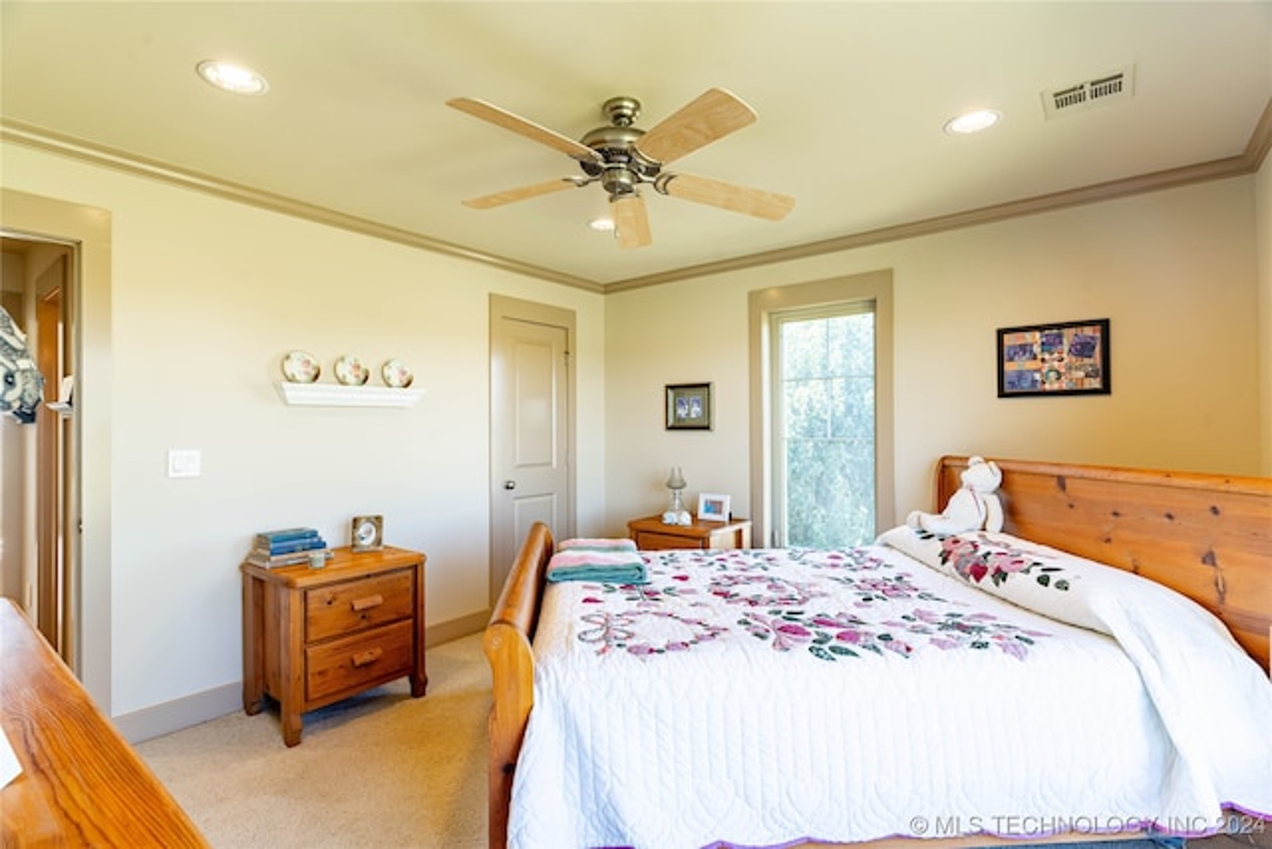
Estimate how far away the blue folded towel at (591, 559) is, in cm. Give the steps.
Edges: (547, 564), (645, 564)
Physical size ≈ 37.4 cm
Size in the image = 645 - 547 = 98 px
Focal length ≈ 580 px
Distance = focal length * physical size / size in the image = 580 * 37.4 / 98 = 221.3 cm
